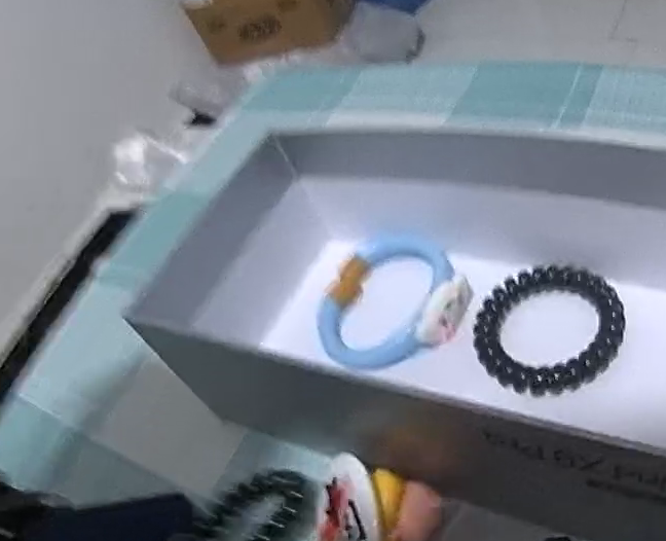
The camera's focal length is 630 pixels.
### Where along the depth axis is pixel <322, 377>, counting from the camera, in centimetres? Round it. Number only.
15

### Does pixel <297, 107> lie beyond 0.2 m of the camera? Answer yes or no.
yes

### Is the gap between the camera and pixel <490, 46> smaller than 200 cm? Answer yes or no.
yes

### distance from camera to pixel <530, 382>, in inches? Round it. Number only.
7

